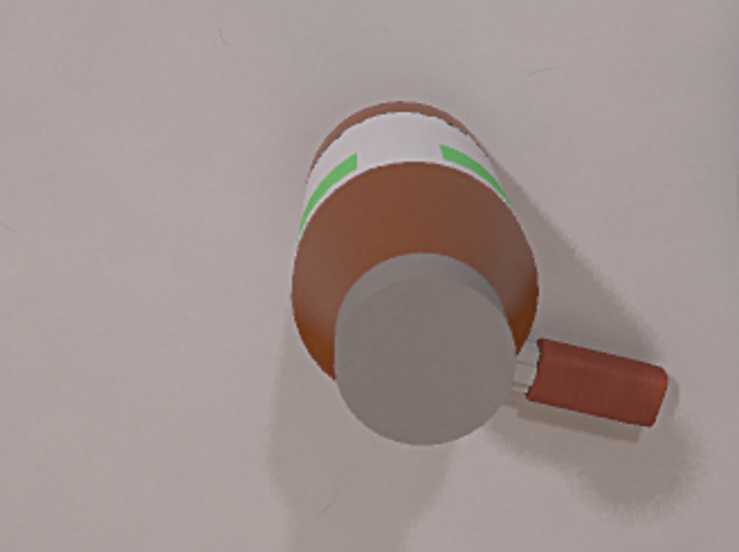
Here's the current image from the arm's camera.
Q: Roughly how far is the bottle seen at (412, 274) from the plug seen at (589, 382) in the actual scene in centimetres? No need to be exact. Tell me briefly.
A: About 13 centimeters apart.
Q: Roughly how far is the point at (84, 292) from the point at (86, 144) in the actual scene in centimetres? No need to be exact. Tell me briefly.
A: About 4 centimeters apart.
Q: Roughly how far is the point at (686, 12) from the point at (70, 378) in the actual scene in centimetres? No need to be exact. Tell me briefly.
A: About 18 centimeters apart.
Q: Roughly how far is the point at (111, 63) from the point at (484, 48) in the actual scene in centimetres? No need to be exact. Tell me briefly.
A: About 9 centimeters apart.
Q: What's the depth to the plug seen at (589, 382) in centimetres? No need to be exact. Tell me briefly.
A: Approximately 31 centimeters.
